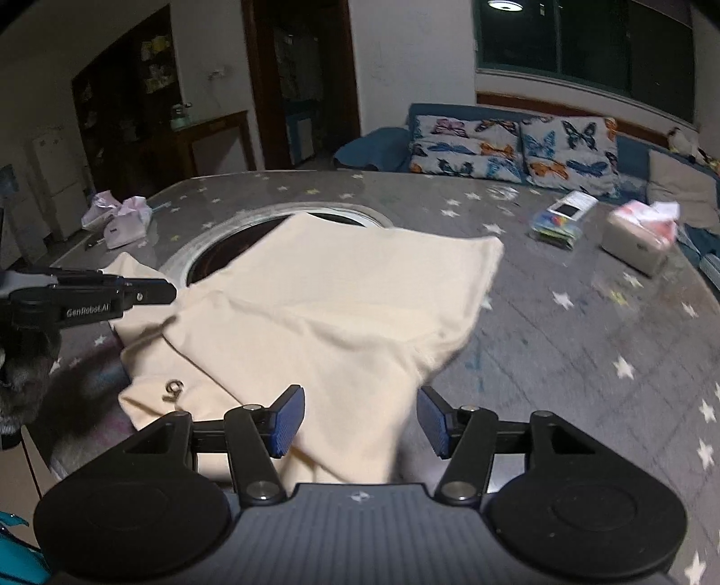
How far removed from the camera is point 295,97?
11.423ft

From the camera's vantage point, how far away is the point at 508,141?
1594mm

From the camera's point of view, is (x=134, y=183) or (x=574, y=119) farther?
(x=134, y=183)

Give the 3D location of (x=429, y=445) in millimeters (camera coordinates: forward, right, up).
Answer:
(190, 43, -82)

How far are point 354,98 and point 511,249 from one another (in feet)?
6.987

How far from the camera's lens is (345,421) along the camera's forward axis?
0.190 metres

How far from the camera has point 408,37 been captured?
62.33 inches

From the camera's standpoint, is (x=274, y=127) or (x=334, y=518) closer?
(x=334, y=518)

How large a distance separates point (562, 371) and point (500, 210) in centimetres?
31.8

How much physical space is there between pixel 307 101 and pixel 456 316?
3834 millimetres

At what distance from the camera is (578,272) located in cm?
31.8

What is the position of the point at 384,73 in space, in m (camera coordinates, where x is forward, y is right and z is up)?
(1.792, 0.169, 1.563)

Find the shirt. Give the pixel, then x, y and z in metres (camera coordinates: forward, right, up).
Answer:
[324, 306], at (0.302, -0.031, 0.004)

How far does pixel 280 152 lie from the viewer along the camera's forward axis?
8.477 ft

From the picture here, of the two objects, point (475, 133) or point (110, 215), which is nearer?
point (110, 215)

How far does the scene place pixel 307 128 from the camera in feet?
10.752

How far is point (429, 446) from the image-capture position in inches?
7.46

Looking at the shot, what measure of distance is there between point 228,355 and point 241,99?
2747 mm
